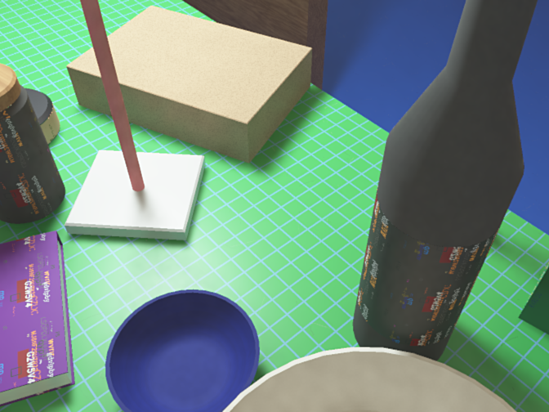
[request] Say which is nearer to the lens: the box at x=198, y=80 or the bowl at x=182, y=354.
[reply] the bowl
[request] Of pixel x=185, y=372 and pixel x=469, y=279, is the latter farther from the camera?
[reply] no
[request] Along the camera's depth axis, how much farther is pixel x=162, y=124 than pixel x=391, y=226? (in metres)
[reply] 0.280 metres
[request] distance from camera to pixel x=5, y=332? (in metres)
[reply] 0.412 metres
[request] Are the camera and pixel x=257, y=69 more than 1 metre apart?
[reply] no
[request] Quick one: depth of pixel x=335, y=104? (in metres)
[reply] 0.640 metres
